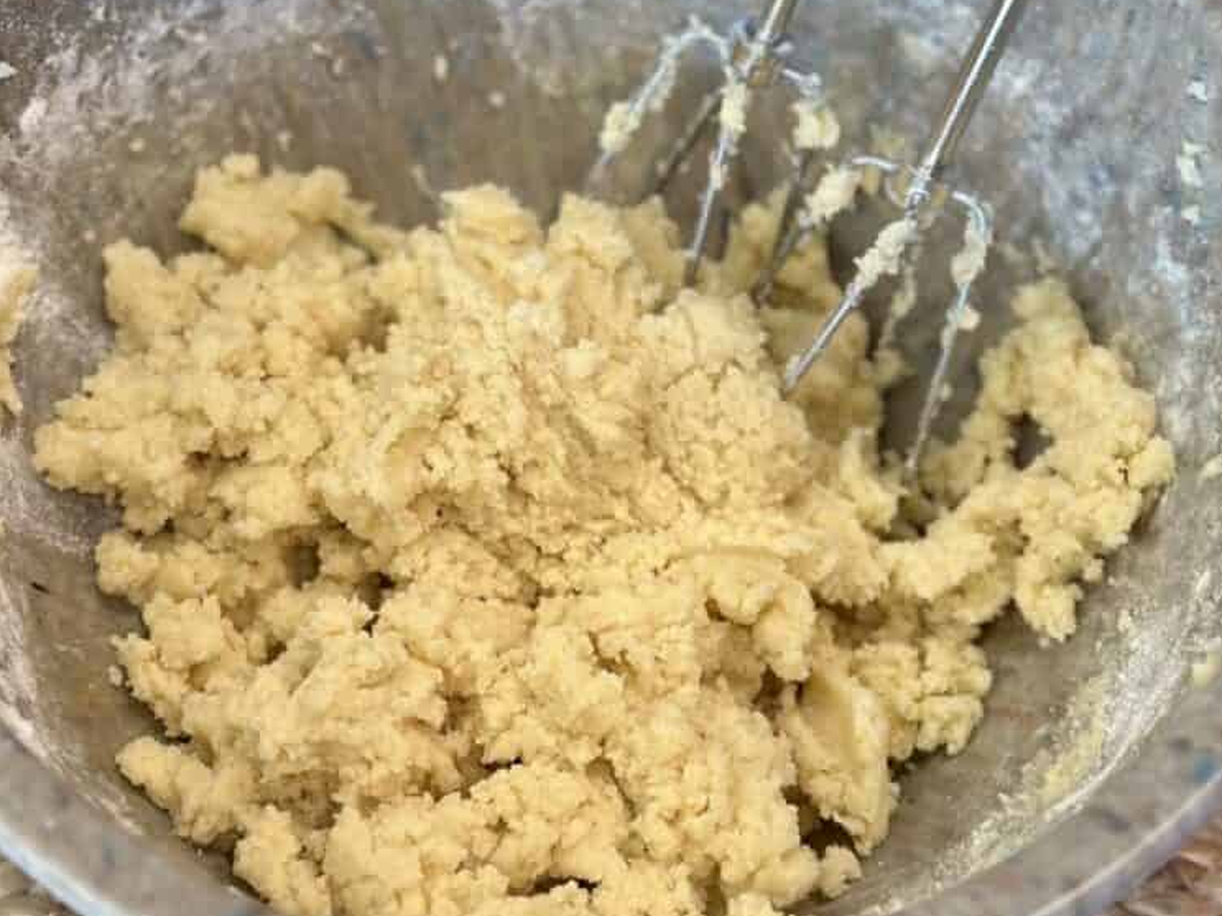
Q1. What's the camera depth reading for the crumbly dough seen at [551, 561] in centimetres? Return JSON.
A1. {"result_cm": 48.7}

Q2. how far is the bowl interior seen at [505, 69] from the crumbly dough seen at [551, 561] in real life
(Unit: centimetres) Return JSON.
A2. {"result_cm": 10.7}

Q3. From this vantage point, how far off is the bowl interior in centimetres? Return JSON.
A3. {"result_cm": 55.7}

